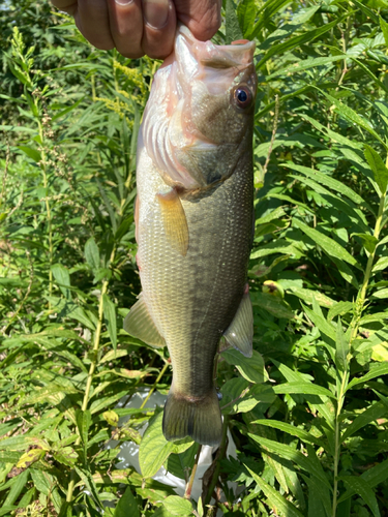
- Width of the fish greater than 200mm?
Options: Yes | No
- No
- How long is the fish, measured along its longest visible side?
Options: 591mm | 1232mm | 283mm
- 283mm
- Work out how far the green leaf located at (x=298, y=39) is from the camera's viewpoint.
Options: 1971mm | 1269mm | 526mm | 817mm
- 526mm
